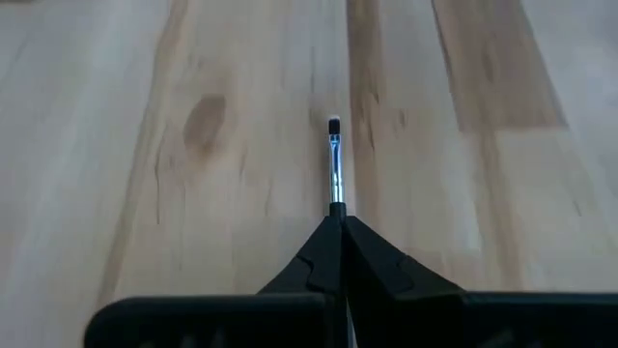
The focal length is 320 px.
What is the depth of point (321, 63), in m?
0.144
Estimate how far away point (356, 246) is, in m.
0.083
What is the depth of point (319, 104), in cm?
13.5
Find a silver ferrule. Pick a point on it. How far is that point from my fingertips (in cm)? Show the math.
Where the fingertips would meet: pixel (345, 229), depth ≈ 10.9 cm
Silver ferrule: pixel (333, 138), depth ≈ 12.6 cm
Ahead = object depth - fingertip depth = 12.6 - 10.9 = 1.7 cm
Right of the fingertips ≈ -0.3 cm
Down from the fingertips ≈ -3.3 cm
Distance = √(ahead² + right² + down²) = √(1.7² + (-0.3)² + (-3.3)²) = 3.7 cm
